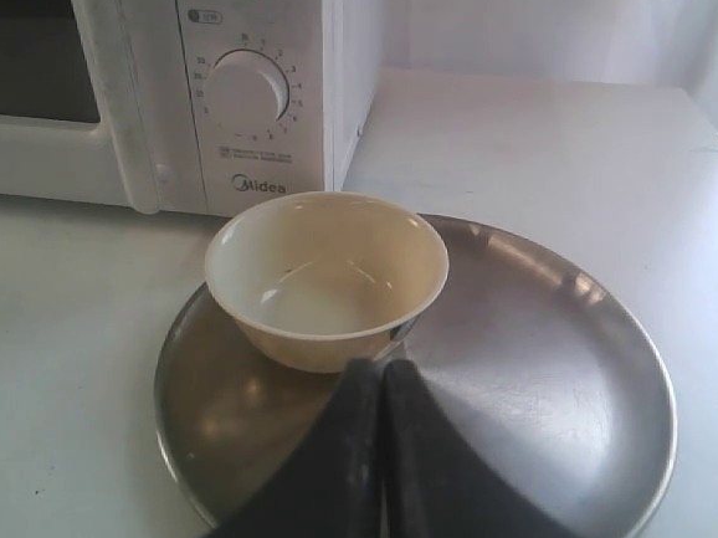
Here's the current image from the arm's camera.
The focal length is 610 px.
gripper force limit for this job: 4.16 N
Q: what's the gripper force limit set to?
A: 4.16 N
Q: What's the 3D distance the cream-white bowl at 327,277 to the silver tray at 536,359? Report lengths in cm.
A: 13.5
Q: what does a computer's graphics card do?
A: it handles the work of drawing images and video for the screen.
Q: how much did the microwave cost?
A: i can't tell the price of the microwave from a photo.
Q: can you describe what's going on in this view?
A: a cream bowl sits on a shiny metal tray on a pale surface. behind it is part of a white midea appliance with a control knob, and a dark, blurry gripper pokes in from the bottom of the view.
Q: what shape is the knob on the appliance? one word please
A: round
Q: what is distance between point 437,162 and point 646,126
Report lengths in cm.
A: 24.6
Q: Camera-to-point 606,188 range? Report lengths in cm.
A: 51.2
